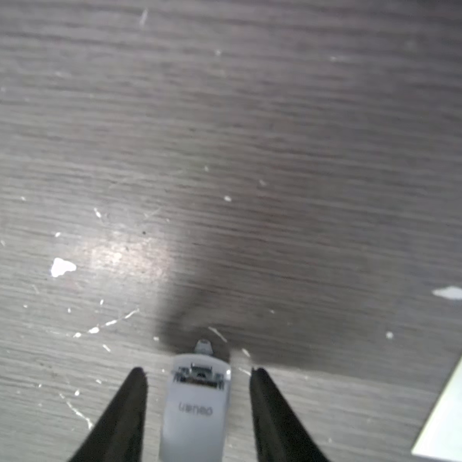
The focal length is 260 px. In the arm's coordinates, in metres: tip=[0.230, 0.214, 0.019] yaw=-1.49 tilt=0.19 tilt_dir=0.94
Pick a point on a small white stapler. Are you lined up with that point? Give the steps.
Small white stapler: pixel (196, 409)
Where the gripper would land: (207, 380)
Error right in the picture ≈ -0.002 m
Error up in the picture ≈ 0.001 m
Picture right, in the arm's axes = (cos(yaw), sin(yaw)) = (cos(-1.49), sin(-1.49)) = (0.081, -0.997)
Picture up, in the arm's axes = (-sin(yaw), cos(yaw)) = (0.997, 0.081)
Move = error right × picture right + error up × picture up = -0.002 × (0.081, -0.997) + 0.001 × (0.997, 0.081) = (0.001, 0.002) m
Goal = tip + move = (0.230, 0.214) + (0.001, 0.002) = (0.231, 0.216) m
Length of the move = √(0.001² + 0.002²) = 0.002 m
Lined up (within 0.02 m)? 0.002 < 0.02, so yes
